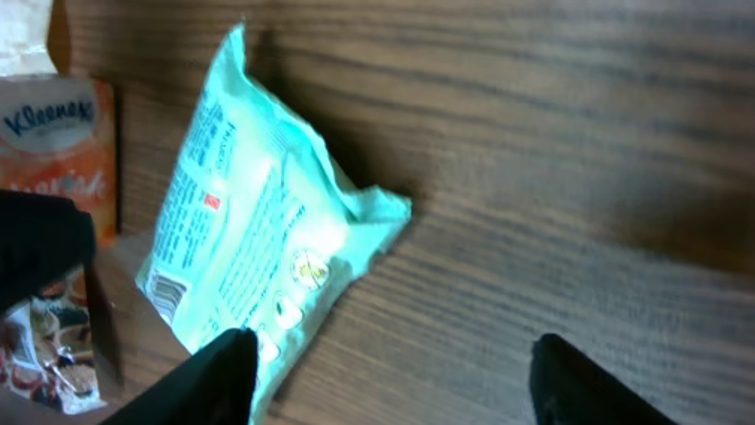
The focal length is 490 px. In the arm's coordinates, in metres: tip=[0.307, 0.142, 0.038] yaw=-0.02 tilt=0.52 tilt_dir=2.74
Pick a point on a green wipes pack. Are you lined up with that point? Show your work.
Green wipes pack: at (272, 232)
Going straight down, the gripper lands at: (476, 268)
Error right in the picture ~ -0.052 m
Error up in the picture ~ 0.009 m
Picture right, in the arm's axes = (cos(yaw), sin(yaw)) = (cos(-0.02), sin(-0.02)) = (1.000, -0.020)
Picture up, in the arm's axes = (-sin(yaw), cos(yaw)) = (0.020, 1.000)
Move = error right * picture right + error up * picture up = -0.052 * (1.000, -0.020) + 0.009 * (0.020, 1.000) = (-0.052, 0.010) m
New position = tip + move = (0.307, 0.142) + (-0.052, 0.010) = (0.255, 0.152) m
Length of the move = sqrt((-0.052)**2 + 0.010**2) = 0.053 m
Lined up (within 0.02 m)? 0.053 >= 0.02, so no
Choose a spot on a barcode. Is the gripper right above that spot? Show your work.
Barcode: at (169, 291)
Going straight down, the gripper lands at: (476, 268)
Error right in the picture ~ -0.108 m
Error up in the picture ~ -0.025 m
Picture right, in the arm's axes = (cos(yaw), sin(yaw)) = (cos(-0.02), sin(-0.02)) = (1.000, -0.020)
Picture up, in the arm's axes = (-sin(yaw), cos(yaw)) = (0.020, 1.000)
Move = error right * picture right + error up * picture up = -0.108 * (1.000, -0.020) + (-0.025) * (0.020, 1.000) = (-0.108, -0.023) m
New position = tip + move = (0.307, 0.142) + (-0.108, -0.023) = (0.199, 0.119) m
Length of the move = sqrt((-0.108)**2 + (-0.023)**2) = 0.110 m
Lined up (within 0.02 m)? 0.110 >= 0.02, so no
